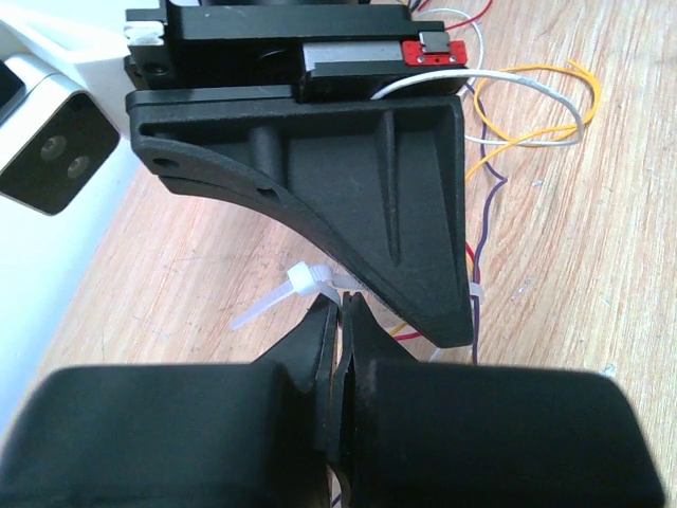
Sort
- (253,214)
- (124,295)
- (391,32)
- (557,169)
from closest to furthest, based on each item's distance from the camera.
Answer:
(391,32)
(557,169)
(253,214)
(124,295)

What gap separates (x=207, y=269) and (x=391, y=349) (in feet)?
1.051

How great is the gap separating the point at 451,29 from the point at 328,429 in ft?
1.068

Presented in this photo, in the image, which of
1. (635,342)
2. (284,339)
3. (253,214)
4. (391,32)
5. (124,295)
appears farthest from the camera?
(124,295)

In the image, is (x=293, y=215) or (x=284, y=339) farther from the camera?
(x=293, y=215)

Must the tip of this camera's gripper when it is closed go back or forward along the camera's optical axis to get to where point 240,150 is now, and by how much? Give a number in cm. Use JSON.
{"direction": "back", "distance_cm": 2.4}

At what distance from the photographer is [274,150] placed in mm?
125

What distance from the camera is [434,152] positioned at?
13.9cm

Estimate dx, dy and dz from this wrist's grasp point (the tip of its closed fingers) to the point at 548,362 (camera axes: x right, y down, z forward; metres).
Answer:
(0.098, 0.029, 0.029)

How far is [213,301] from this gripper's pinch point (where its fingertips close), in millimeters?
230

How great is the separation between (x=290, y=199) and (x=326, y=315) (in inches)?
1.47

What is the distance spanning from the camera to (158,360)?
369 mm

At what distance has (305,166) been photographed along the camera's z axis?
13.2cm

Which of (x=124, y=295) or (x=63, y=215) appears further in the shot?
(x=63, y=215)

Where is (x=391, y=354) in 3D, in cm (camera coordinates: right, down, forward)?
(1.1, 2.0, 8.6)

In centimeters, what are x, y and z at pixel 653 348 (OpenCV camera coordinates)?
(12.2, 3.6, 15.9)

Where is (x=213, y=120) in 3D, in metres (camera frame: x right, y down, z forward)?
(-0.035, -0.038, 0.116)

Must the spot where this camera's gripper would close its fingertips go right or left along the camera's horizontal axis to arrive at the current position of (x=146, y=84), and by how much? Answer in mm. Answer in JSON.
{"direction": "left", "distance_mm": 49}

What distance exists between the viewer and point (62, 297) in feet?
1.979

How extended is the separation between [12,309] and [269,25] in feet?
2.099

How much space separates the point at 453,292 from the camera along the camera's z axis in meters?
0.138

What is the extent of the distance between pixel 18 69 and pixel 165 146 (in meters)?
0.053

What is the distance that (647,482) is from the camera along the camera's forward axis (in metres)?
0.029

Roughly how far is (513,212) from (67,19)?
8.02 inches

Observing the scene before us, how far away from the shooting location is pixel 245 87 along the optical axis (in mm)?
121

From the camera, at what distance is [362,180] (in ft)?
0.444

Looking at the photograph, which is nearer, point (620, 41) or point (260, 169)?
point (260, 169)
